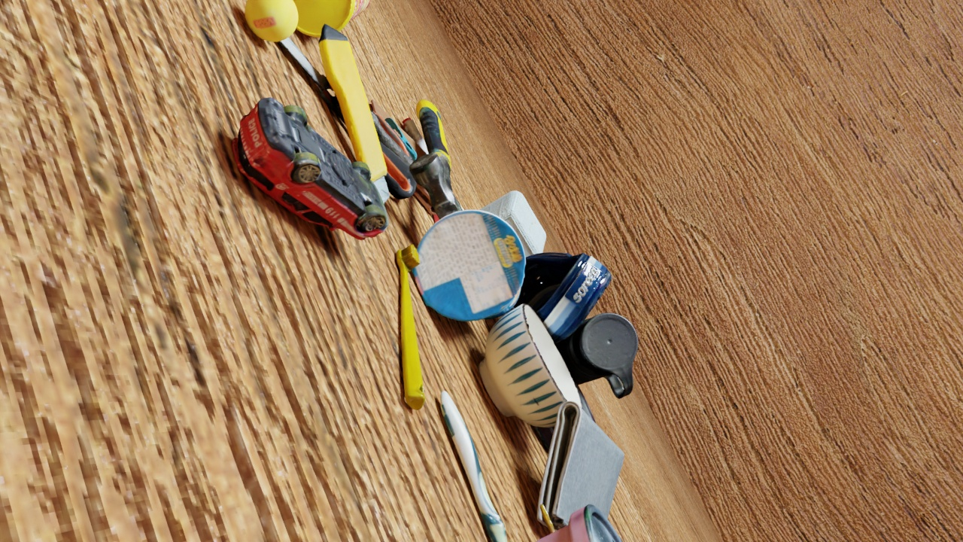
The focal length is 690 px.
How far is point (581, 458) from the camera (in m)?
0.592
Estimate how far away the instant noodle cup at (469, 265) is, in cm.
64.4
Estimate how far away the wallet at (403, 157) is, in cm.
78.9
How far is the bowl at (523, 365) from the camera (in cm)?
64.9
